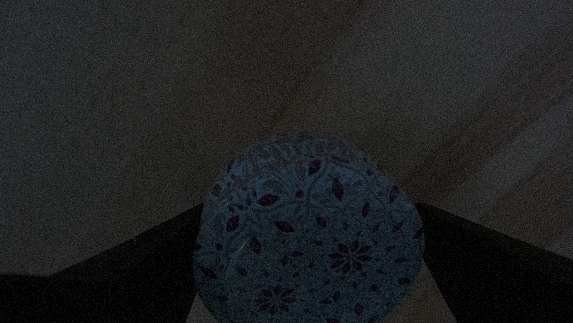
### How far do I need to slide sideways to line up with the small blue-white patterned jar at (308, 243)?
0.5 centimeters to the left.

